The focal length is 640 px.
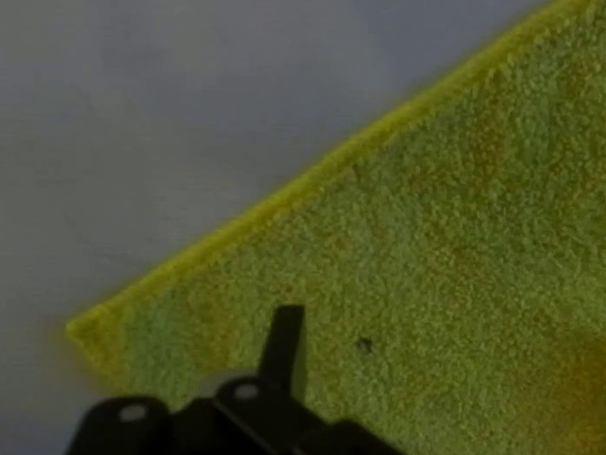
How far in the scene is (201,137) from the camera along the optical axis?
0.186m

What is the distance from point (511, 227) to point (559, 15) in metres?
0.061

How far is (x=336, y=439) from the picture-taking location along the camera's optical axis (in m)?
0.093

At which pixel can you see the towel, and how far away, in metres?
[493,211], 0.187 metres

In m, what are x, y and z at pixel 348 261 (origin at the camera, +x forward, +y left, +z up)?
(0.196, -0.014, -0.011)

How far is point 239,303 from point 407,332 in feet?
0.179

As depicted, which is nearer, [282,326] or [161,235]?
[282,326]

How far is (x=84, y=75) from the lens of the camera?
0.181 m

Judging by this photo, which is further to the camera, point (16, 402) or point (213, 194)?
point (16, 402)

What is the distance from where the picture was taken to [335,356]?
20.8cm

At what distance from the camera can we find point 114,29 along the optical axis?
17.6 centimetres

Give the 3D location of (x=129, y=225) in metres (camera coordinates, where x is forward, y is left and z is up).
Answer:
(0.197, 0.052, 0.001)

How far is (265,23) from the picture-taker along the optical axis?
17.3cm

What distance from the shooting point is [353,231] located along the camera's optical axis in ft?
0.630

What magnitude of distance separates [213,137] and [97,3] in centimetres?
4.5

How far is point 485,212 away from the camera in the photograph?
0.188 meters

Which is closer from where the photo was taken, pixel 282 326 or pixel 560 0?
pixel 282 326

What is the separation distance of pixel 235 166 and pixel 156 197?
2.6 cm
